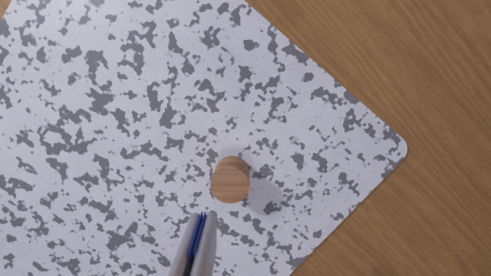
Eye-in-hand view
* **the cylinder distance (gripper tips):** 0.082 m
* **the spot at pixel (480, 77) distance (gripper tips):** 0.243 m
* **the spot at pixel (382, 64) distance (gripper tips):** 0.185 m
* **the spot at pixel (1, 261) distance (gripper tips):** 0.260 m
